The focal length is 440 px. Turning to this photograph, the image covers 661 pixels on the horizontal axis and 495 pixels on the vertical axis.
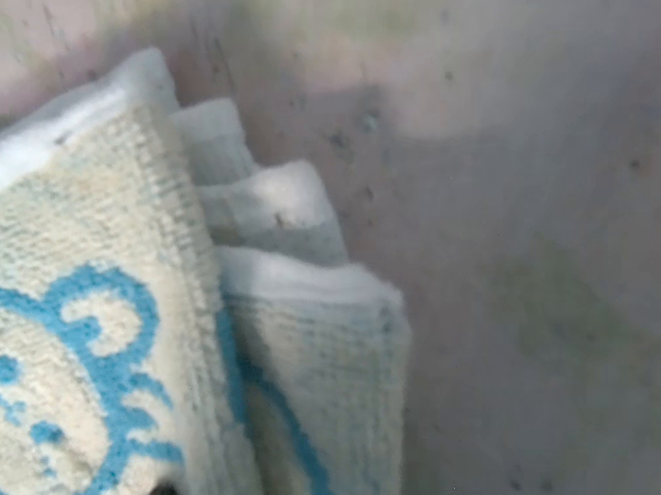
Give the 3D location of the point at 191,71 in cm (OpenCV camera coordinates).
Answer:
(-2.6, -3.0, 7.9)

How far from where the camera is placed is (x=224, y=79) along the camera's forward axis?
7.9cm

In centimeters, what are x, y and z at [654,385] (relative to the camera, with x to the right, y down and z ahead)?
(5.2, 2.1, 8.2)

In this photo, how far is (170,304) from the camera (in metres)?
0.069

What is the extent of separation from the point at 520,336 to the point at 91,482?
0.088 m

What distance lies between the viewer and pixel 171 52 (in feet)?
0.258

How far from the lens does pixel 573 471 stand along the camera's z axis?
89mm

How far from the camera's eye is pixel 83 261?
0.071m

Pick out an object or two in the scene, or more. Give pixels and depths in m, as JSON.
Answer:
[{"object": "folded towel", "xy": [30, 372], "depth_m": 0.080}]

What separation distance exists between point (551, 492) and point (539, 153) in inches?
2.31

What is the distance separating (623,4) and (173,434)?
92 mm

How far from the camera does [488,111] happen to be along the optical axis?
0.075m

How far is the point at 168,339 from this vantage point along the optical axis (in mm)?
71

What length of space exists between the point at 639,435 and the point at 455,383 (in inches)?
1.16

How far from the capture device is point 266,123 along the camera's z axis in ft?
0.262
